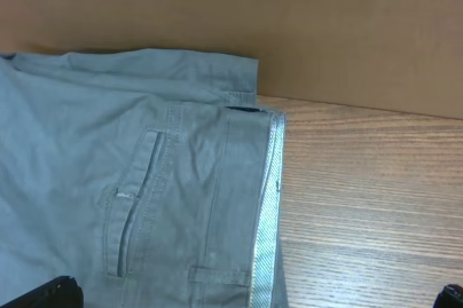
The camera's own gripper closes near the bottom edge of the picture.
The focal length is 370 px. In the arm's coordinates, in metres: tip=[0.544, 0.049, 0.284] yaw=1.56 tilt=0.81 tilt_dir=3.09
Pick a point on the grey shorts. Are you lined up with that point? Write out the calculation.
Grey shorts: at (130, 170)
Spot straight below the gripper: (247, 302)
Offset right in the picture ~ -0.104 m
Offset up in the picture ~ 0.108 m
Picture right, in the arm's axes = (cos(yaw), sin(yaw)) = (cos(1.56), sin(1.56)) = (0.011, 1.000)
Picture up, in the arm's axes = (-sin(yaw), cos(yaw)) = (-1.000, 0.011)
Move = offset right * picture right + offset up * picture up = -0.104 * (0.011, 1.000) + 0.108 * (-1.000, 0.011) = (-0.109, -0.103) m
Target = tip + move = (0.544, 0.049) + (-0.109, -0.103) = (0.435, -0.054) m
Length of the move = sqrt((-0.109)**2 + (-0.103)**2) = 0.150 m
Lined up (within 0.02 m)? 0.150 >= 0.02, so no
